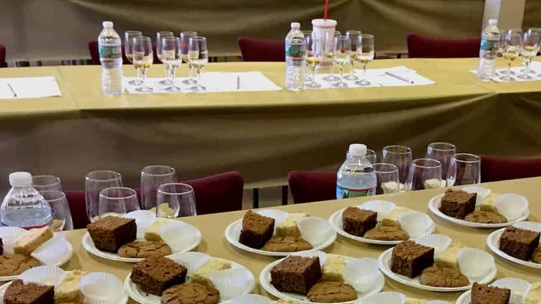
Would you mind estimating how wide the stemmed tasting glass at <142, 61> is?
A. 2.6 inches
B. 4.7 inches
A.
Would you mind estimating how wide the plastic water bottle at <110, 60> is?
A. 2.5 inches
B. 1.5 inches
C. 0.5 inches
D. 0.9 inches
A.
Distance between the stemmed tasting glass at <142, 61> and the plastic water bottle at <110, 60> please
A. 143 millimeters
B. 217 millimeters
A.
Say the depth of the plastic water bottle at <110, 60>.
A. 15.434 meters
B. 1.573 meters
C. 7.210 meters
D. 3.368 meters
D.
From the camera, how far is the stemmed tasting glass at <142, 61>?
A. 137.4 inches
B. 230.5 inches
A.
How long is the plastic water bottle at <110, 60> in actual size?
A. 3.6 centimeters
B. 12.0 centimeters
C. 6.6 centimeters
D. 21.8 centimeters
D.
